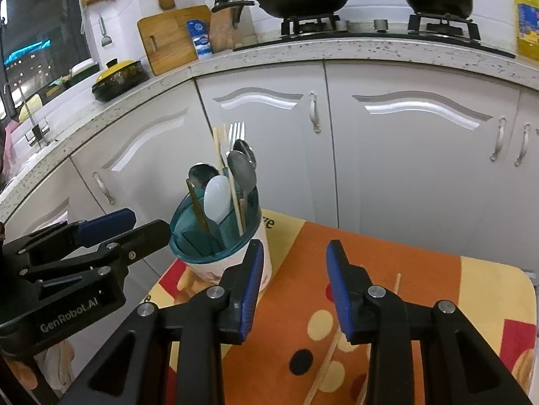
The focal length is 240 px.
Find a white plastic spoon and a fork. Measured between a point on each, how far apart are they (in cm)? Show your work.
White plastic spoon: pixel (216, 198), depth: about 27.2 cm
Fork: pixel (236, 133), depth: about 27.1 cm
Gap in the image plane: about 8.1 cm
Depth gap = 27.2 - 27.1 = 0.1 cm
Total distance = sqrt(gap in the image plane^2 + depth gap^2) = sqrt(8.1^2 + 0.1^2) = 8.1 cm
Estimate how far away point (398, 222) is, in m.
0.652
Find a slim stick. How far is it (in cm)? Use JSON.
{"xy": [397, 284], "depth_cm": 27.0}
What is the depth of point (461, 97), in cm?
36.0
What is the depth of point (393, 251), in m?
0.316
